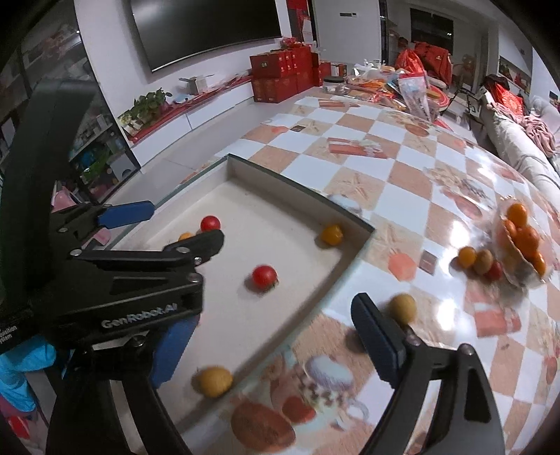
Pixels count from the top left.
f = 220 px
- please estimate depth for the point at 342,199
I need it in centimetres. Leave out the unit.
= 24.0
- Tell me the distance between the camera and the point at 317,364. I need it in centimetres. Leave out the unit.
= 14.4
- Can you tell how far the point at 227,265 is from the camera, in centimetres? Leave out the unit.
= 20.3
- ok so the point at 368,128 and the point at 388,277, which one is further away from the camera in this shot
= point at 368,128
